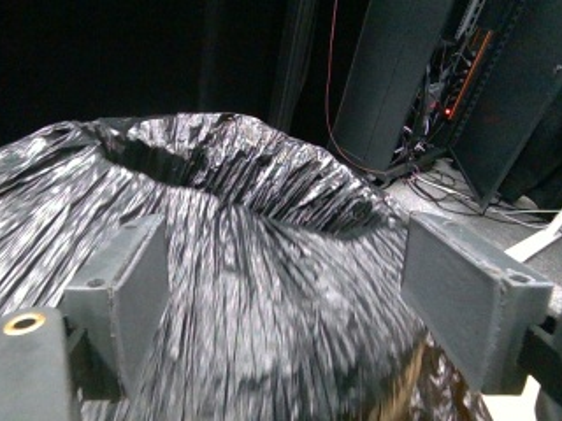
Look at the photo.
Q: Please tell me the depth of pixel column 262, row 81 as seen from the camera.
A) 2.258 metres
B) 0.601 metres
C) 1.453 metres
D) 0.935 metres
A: C) 1.453 metres
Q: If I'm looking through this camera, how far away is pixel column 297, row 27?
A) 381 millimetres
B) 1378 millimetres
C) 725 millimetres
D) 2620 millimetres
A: B) 1378 millimetres
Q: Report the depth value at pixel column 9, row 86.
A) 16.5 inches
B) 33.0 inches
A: B) 33.0 inches
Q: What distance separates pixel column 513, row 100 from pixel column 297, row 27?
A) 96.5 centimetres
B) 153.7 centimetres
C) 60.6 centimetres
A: A) 96.5 centimetres
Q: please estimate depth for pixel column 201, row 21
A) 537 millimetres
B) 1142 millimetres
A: B) 1142 millimetres
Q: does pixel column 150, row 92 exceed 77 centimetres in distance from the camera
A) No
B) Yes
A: B) Yes
